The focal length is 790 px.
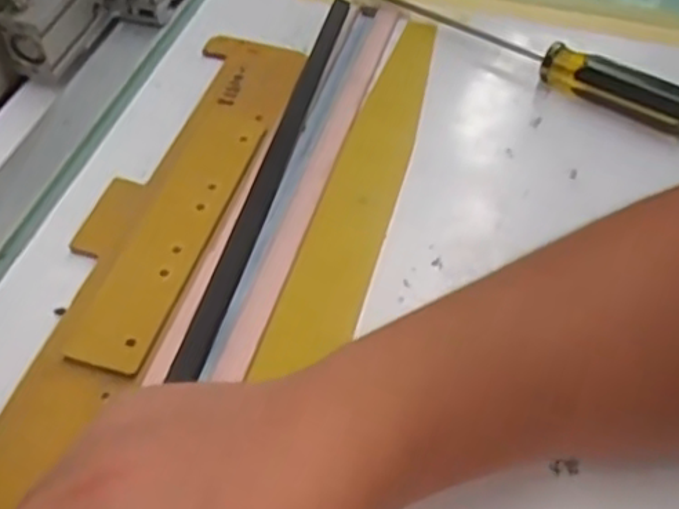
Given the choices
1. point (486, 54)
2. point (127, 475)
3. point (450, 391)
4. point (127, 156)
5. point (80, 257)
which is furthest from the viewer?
point (486, 54)

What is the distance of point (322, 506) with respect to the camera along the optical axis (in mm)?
247

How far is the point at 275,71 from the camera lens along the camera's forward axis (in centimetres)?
49.4

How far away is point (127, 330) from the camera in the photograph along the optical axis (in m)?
0.361

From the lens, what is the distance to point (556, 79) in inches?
19.09

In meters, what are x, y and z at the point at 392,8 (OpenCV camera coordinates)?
(0.036, -0.169, 0.538)

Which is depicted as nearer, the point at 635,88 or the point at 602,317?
the point at 602,317

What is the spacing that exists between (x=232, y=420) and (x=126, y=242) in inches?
6.18

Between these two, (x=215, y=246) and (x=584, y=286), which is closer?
(x=584, y=286)

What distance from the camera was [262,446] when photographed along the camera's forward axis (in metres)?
0.257

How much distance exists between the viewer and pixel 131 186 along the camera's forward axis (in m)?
0.424

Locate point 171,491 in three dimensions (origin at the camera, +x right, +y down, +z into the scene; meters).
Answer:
(-0.050, 0.070, 0.238)

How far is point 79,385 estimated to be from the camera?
0.346 m

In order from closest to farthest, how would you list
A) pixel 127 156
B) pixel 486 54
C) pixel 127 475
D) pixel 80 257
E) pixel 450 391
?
1. pixel 127 475
2. pixel 450 391
3. pixel 80 257
4. pixel 127 156
5. pixel 486 54

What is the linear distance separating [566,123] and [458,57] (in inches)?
3.64

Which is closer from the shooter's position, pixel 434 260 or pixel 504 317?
pixel 504 317

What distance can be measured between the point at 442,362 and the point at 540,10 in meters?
0.345

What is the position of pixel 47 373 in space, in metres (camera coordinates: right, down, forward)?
(-0.128, 0.052, 0.350)

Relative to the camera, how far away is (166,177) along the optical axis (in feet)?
1.405

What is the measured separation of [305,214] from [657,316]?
19.2 cm

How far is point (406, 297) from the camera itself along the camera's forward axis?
1.272 ft

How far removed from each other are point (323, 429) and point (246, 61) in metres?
0.299

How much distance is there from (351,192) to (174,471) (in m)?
0.217
